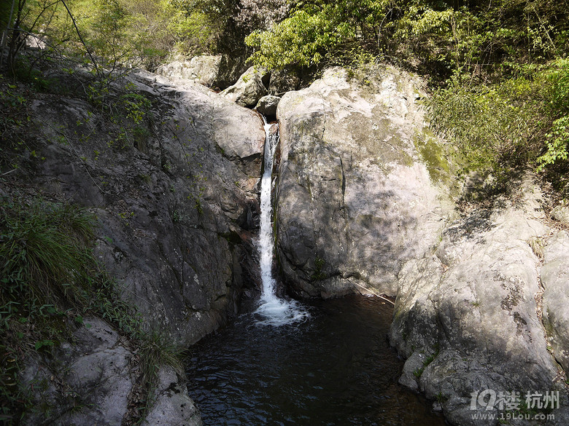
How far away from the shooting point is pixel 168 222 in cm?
767

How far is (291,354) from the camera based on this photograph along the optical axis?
712 cm

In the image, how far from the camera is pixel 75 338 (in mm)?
3959

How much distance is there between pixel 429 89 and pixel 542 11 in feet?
11.8

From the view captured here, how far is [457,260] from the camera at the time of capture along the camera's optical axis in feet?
25.4

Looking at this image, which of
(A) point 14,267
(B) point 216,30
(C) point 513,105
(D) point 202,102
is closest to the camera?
(A) point 14,267

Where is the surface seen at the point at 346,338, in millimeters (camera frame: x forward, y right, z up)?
(7758, 1471, -2994)

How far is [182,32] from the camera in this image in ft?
56.7

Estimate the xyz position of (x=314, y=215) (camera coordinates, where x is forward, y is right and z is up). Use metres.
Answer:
(10.14, 0.94, -0.07)

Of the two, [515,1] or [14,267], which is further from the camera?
[515,1]

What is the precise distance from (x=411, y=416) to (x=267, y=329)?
3663 millimetres

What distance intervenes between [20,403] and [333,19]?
545 inches

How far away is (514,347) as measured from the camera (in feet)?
18.5

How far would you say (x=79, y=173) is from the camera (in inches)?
259

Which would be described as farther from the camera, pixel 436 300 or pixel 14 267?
pixel 436 300

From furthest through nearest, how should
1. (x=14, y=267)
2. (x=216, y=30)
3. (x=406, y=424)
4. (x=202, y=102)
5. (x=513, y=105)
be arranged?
1. (x=216, y=30)
2. (x=202, y=102)
3. (x=513, y=105)
4. (x=406, y=424)
5. (x=14, y=267)

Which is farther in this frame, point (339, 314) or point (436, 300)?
point (339, 314)

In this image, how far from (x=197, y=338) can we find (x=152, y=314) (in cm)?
142

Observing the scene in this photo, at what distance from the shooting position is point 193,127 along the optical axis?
11484 mm

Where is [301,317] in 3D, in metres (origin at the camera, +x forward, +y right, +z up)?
(8.71, 0.46, -2.79)

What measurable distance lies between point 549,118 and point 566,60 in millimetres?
1255

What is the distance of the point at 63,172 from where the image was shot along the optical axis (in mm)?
6359

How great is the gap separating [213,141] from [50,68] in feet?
16.6
